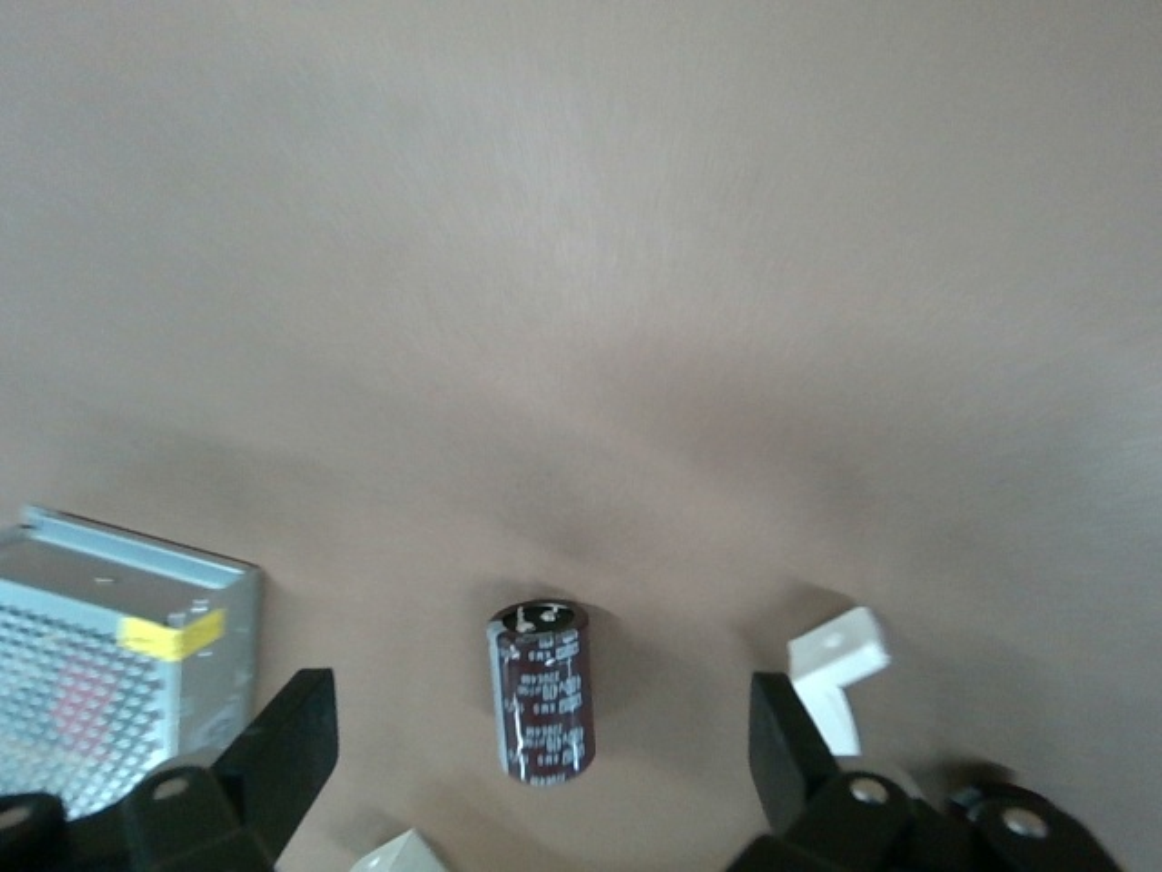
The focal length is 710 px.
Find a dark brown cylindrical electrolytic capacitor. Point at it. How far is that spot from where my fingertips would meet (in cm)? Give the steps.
Where the fingertips would meet: pixel (542, 709), depth ≈ 16.4 cm
Dark brown cylindrical electrolytic capacitor: pixel (541, 694), depth ≈ 20.0 cm
Forward = object depth - fingertip depth = 20.0 - 16.4 = 3.6 cm
Right of the fingertips ≈ -0.2 cm
Down from the fingertips ≈ 0.9 cm
Distance = √(forward² + right² + down²) = √(3.6² + (-0.2)² + 0.9²) = 3.7 cm
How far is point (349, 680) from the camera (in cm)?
24.3
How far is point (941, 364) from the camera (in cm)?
18.6
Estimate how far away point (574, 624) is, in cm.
20.6
